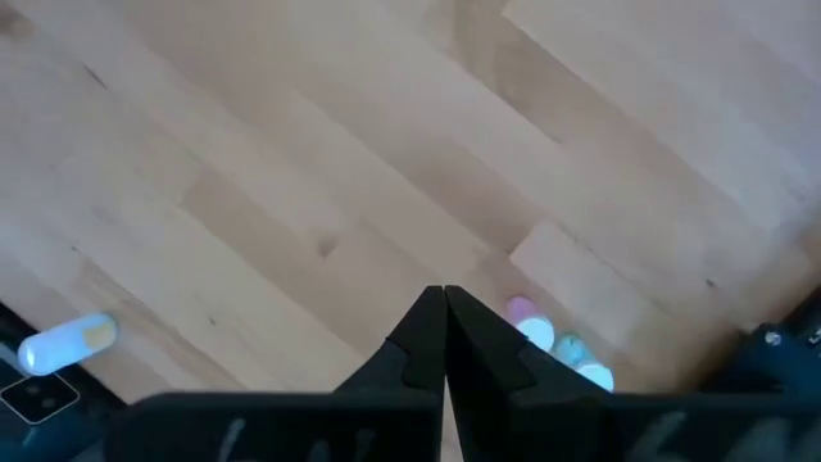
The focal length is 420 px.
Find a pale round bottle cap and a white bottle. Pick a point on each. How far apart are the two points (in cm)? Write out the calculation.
Pale round bottle cap: pixel (536, 327), depth ≈ 28.5 cm
White bottle: pixel (58, 347), depth ≈ 32.5 cm
Gap across the image ≈ 36.7 cm
Depth gap = 32.5 - 28.5 = 4.0 cm
Distance = sqrt(gap across the image^2 + depth gap^2) = sqrt(36.7^2 + 4.0^2) = 36.9 cm
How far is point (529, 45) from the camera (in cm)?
31.9
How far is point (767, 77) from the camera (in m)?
0.303
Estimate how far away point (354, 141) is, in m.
0.344
